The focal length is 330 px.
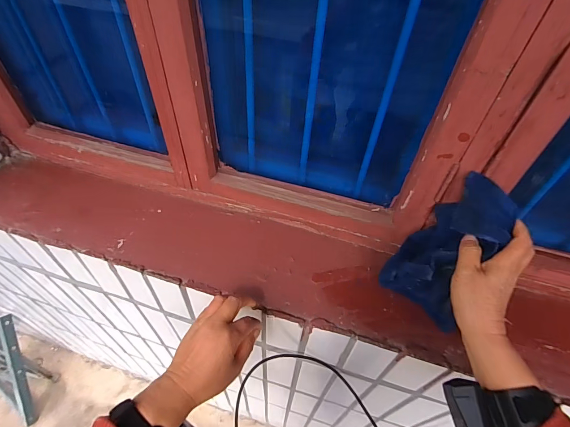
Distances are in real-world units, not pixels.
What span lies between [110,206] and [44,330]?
980 mm

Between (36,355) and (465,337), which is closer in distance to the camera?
(465,337)

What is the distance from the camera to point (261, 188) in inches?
22.68

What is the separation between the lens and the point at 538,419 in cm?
32.1

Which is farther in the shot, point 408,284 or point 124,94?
point 124,94

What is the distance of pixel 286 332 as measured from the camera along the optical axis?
56.9cm

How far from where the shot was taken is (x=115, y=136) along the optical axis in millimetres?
638

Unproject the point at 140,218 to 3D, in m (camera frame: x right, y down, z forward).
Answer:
(-0.262, 0.009, 0.602)

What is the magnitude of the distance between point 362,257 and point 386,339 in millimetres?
141

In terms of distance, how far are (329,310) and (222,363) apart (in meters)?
0.186

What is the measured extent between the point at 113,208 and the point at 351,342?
18.90 inches

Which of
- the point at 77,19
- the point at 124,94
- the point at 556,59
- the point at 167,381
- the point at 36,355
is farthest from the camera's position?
the point at 36,355

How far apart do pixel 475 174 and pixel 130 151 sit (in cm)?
56.1

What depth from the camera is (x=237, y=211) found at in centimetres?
61.0

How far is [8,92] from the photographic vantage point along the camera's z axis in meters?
0.581

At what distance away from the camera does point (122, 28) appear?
0.478 m

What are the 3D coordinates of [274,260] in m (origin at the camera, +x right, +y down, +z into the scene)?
(-0.018, 0.079, 0.555)

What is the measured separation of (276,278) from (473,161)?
1.064 ft

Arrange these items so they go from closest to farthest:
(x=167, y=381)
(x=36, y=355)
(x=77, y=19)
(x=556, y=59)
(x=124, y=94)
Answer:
1. (x=556, y=59)
2. (x=167, y=381)
3. (x=77, y=19)
4. (x=124, y=94)
5. (x=36, y=355)

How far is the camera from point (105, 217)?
1.971ft

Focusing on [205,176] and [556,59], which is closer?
[556,59]

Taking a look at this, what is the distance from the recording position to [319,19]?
38.9 centimetres

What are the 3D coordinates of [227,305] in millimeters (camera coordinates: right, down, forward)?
(-74, 118, 427)
